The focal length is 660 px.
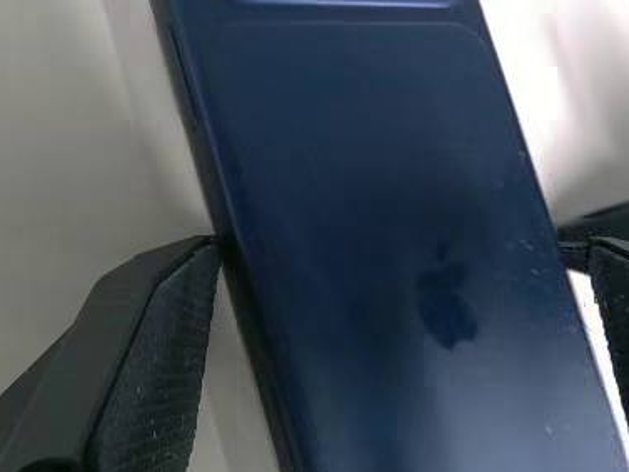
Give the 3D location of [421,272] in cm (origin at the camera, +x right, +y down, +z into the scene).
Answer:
(1.9, 0.6, 11.5)

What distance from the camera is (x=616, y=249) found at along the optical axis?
0.10 m

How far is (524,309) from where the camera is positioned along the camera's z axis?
11.8 centimetres

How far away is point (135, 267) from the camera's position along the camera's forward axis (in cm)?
8.4

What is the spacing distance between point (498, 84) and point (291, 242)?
62 millimetres

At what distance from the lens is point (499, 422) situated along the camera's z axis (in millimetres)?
111

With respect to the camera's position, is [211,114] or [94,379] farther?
[211,114]

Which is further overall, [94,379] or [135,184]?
[135,184]

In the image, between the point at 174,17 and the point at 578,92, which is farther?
the point at 578,92

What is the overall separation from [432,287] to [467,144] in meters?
0.03

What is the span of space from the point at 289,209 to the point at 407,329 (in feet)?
0.09

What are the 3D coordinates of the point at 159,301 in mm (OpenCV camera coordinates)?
(-18, 8, 78)

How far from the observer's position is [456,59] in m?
0.13

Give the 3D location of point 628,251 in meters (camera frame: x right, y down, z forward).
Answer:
(0.045, 0.002, 0.092)

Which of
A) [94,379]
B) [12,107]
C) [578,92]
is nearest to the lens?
[94,379]

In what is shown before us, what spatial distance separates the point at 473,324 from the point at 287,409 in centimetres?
3.9

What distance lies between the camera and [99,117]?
10.4 cm

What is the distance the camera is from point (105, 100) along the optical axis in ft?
0.34

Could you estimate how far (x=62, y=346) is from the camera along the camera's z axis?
2.74 inches

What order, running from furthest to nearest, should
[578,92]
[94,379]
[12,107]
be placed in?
1. [578,92]
2. [12,107]
3. [94,379]

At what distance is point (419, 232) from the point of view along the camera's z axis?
11.7 centimetres

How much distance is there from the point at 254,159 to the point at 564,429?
0.243 ft

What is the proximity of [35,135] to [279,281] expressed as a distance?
42mm
